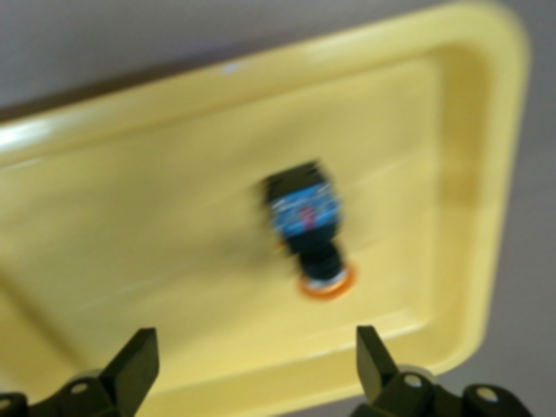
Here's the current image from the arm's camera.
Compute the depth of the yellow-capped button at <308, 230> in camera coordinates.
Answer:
18.9 cm
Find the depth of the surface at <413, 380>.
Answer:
10.2 cm
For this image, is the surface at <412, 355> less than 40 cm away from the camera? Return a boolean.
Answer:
True
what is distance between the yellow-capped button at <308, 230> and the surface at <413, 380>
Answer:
9.9 cm
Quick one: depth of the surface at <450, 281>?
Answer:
23.7 cm
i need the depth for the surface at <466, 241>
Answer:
20.9 cm
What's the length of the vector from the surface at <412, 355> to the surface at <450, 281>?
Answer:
8.0 cm
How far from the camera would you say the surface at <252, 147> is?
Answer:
19.0 cm
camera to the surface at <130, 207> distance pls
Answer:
20.1 cm
